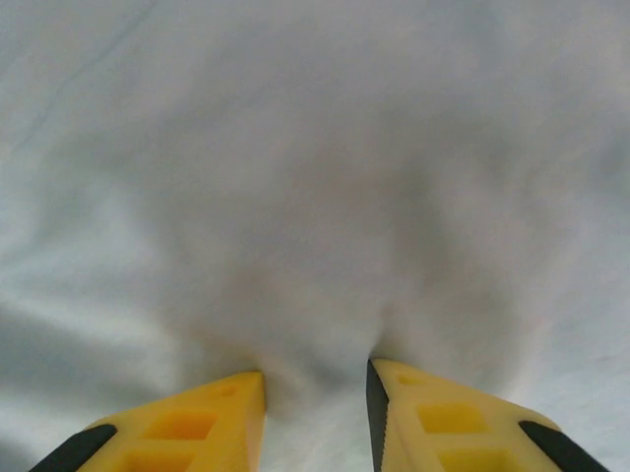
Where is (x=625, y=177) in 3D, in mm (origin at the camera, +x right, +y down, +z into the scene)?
(65, -12, 79)

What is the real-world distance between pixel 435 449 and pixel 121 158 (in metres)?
0.07

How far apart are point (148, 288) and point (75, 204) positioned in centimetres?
2.3

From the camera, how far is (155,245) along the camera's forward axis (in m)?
0.08

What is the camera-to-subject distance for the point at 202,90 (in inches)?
2.78

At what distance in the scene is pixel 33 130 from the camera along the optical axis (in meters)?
0.07

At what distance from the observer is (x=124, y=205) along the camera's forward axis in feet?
0.26

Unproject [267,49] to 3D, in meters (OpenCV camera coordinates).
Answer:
(-0.008, -0.033, 0.068)

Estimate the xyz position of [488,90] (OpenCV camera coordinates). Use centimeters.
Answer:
(3.4, -2.7, 7.2)

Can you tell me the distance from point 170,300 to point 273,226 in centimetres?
2.9

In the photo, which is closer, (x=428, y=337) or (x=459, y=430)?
(x=459, y=430)

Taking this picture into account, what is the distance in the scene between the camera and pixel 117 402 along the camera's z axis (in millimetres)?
97

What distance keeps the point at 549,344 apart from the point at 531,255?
0.03 meters

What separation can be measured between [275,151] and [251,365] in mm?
52

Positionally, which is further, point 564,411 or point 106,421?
point 564,411

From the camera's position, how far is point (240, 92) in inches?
2.79

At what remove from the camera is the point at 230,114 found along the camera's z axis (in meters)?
0.07

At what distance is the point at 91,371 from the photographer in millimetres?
93

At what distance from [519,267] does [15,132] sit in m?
0.11

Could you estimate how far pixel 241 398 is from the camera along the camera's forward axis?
74mm

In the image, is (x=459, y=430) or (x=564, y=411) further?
(x=564, y=411)
